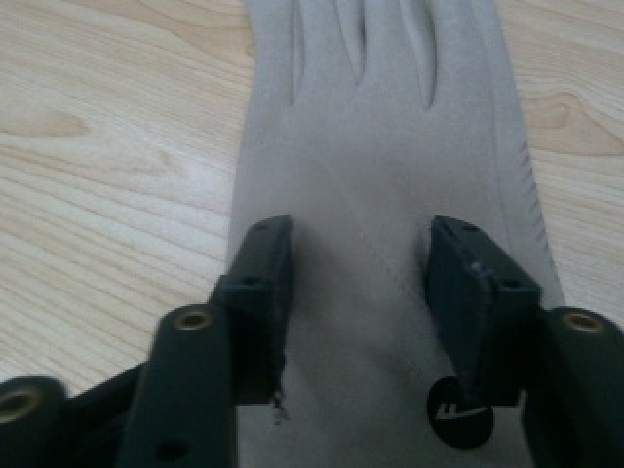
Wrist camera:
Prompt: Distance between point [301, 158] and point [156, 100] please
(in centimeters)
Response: 6.3

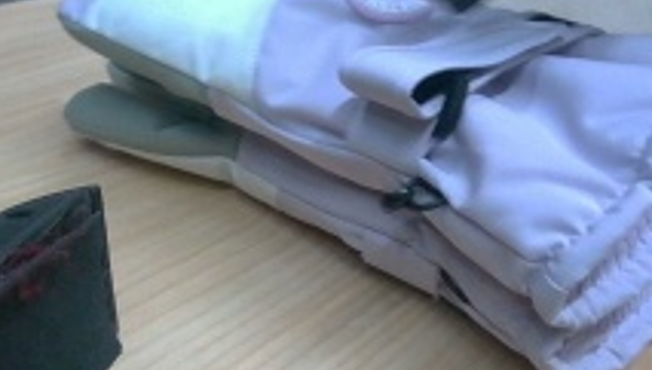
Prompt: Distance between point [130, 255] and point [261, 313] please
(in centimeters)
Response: 5.5

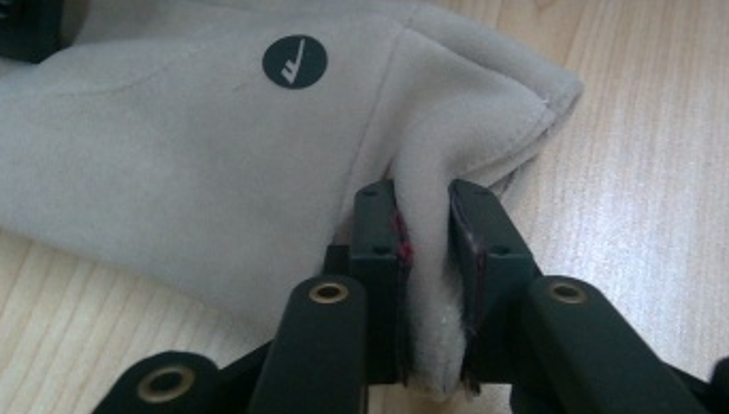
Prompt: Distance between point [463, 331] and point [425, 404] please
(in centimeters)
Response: 3.3

